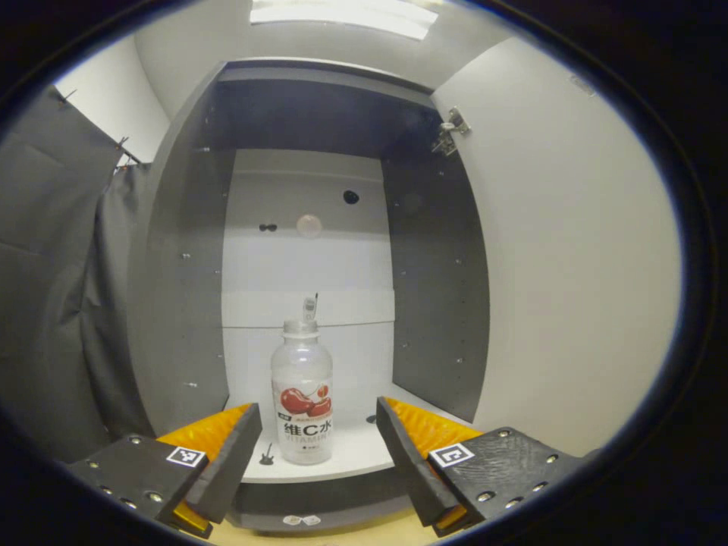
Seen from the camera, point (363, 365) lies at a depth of 49.2 centimetres.
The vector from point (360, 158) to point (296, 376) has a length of 58.6 centimetres.
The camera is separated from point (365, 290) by 52.0 centimetres.
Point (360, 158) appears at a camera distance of 57.3 centimetres.
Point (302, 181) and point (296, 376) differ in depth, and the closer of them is point (296, 376).
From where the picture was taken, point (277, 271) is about 45.2 centimetres away.
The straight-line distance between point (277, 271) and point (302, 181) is 24.2 centimetres.
